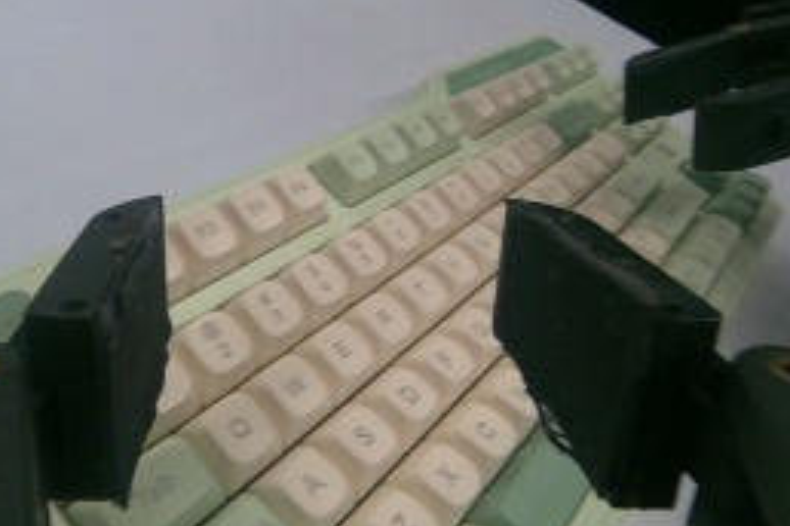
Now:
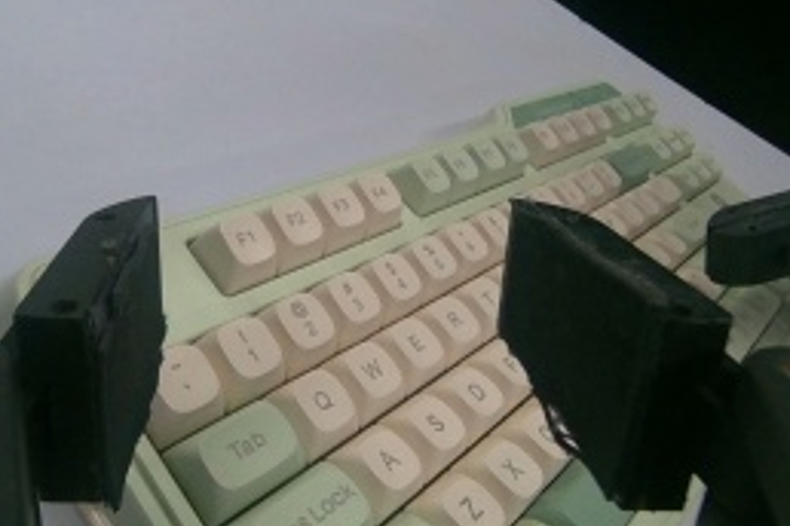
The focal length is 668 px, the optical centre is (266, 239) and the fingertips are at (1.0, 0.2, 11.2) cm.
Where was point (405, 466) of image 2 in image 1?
[331, 489]
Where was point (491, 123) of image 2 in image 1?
[424, 95]
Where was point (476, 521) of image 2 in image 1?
out of view
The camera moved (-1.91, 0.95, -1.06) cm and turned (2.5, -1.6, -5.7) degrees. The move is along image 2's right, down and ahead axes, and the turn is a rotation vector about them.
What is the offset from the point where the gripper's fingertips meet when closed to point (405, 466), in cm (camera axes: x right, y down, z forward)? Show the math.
Same point in image 1: (331, 489)
Lens distortion: small
Without the rotation = (331, 489) rotated by (-2.5, 1.6, 5.7) degrees = (324, 530)
Parallax in x = 324 - 405 = -81 px
Pixels from centre = 324 - 266 = 58 px
Depth = (focal length · move right - pixels from centre · move ahead) / parallax = (668 · (-1.91) - 58 · (-1.06)) / (-81) = (-1275.88 - (-61.48)) / (-81) = -1214.4 / (-81) = 15.0 cm
Right of the camera = (x - centre x) · depth / focal length = (405 - 266) · 15.0 / 668 = 3.1 cm
Down from the camera = (y - centre y) · depth / focal length = (466 - 239) · 15.0 / 668 = 5.1 cm
Offset = (right, down, depth) - fingertips = (3.1, 5.1, 15.0) - (1.0, 0.2, 11.2) = (2.1, 4.9, 3.8) cm
Between the fingers? no
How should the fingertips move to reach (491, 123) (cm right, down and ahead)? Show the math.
Same point in image 1: (424, 95)
Lens distortion: small
Without the rotation = (424, 95) rotated by (-2.5, 1.6, 5.7) degrees = (455, 142)
Parallax in x = 455 - 491 = -36 px
Pixels from centre = 455 - 266 = 189 px
Depth = (focal length · move right - pixels from centre · move ahead) / parallax = (668 · (-1.91) - 189 · (-1.06)) / (-36) = (-1275.88 - (-200.34)) / (-36) = -1075.54 / (-36) = 29.9 cm
Right of the camera = (x - centre x) · depth / focal length = (491 - 266) · 29.9 / 668 = 10.1 cm
Down from the camera = (y - centre y) · depth / focal length = (123 - 239) · 29.9 / 668 = -5.2 cm
Offset = (right, down, depth) - fingertips = (10.1, -5.2, 29.9) - (1.0, 0.2, 11.2) = (9.1, -5.4, 18.7) cm
Between the fingers? no
